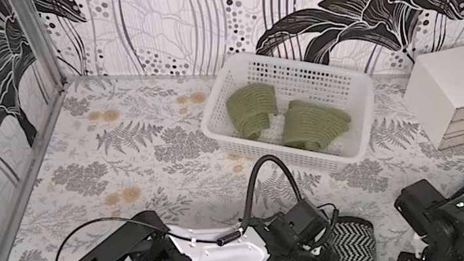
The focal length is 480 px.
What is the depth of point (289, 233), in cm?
72.8
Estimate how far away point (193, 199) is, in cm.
101.6
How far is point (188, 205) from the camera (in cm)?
100.5
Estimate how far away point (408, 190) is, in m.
0.707
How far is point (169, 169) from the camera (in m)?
1.059
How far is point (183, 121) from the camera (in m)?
1.148
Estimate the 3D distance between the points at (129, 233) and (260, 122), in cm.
57.6
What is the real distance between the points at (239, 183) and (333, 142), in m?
0.233
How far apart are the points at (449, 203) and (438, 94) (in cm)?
43.4
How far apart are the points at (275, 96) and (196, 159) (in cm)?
24.3
